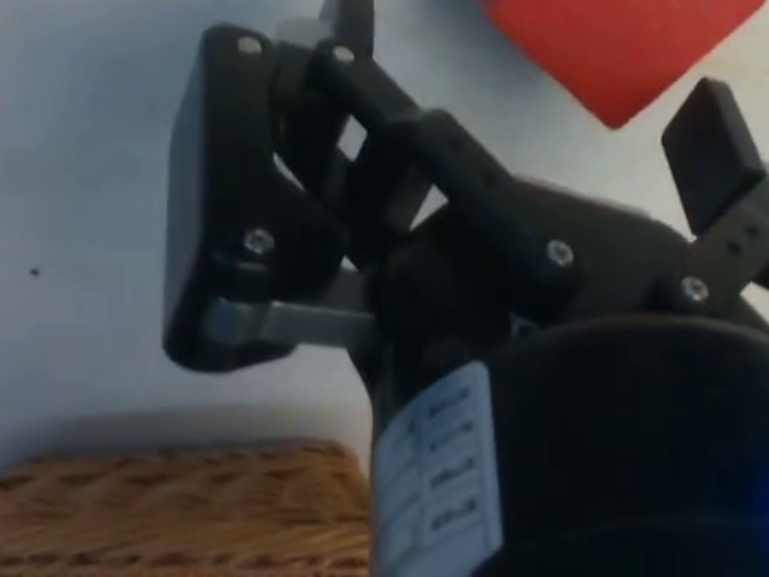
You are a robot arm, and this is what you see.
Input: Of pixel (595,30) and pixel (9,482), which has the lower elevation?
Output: pixel (9,482)
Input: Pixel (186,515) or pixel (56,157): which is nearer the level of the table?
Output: pixel (56,157)
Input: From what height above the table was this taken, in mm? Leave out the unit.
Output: 264
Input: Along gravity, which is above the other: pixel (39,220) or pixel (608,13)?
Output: pixel (608,13)
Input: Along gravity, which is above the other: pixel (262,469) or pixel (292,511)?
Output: pixel (292,511)
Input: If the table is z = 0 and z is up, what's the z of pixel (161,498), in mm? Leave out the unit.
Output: 37
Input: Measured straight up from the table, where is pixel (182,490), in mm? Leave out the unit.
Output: 31
